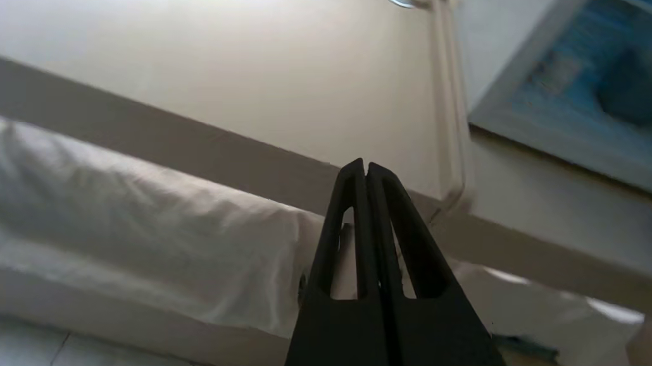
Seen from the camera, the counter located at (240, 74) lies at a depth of 505 mm.
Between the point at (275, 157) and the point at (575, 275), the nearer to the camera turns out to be the point at (275, 157).
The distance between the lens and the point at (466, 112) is 566 mm.
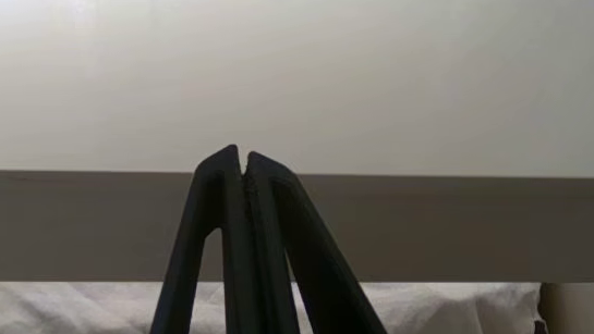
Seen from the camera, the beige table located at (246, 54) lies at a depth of 503 mm.
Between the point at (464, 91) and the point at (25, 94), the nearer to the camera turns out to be the point at (25, 94).
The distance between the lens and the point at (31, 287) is 683 mm.
